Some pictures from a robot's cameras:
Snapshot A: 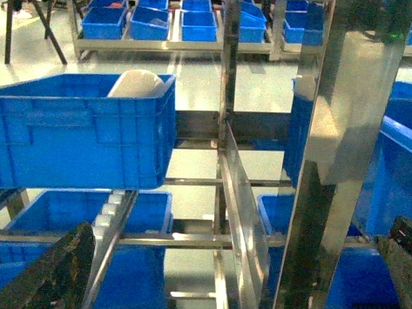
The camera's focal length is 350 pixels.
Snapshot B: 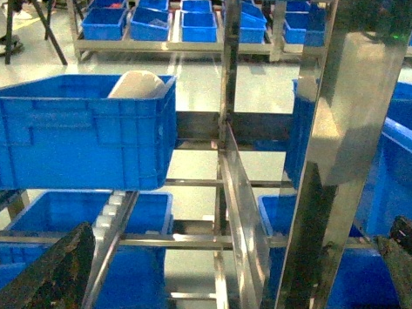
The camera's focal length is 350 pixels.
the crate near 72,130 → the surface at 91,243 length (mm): 518
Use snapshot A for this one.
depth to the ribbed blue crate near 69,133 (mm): 580
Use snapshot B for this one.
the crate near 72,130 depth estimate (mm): 579
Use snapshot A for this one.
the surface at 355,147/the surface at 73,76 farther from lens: surface at 73,76
